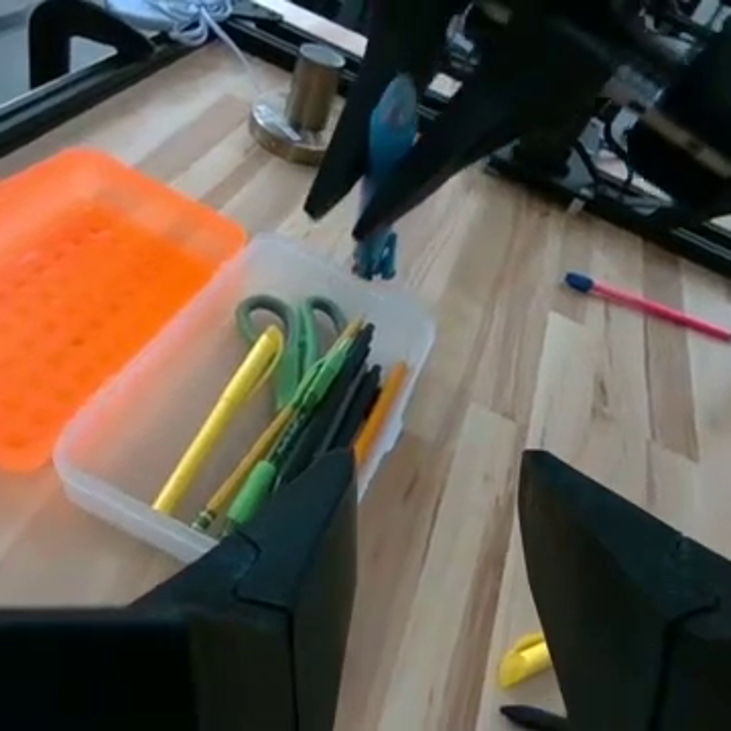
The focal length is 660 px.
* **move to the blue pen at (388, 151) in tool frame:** Left: 0.010 m, up: 0.050 m, forward: 0.106 m
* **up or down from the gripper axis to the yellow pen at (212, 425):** Down
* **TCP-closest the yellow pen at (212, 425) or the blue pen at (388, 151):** The blue pen
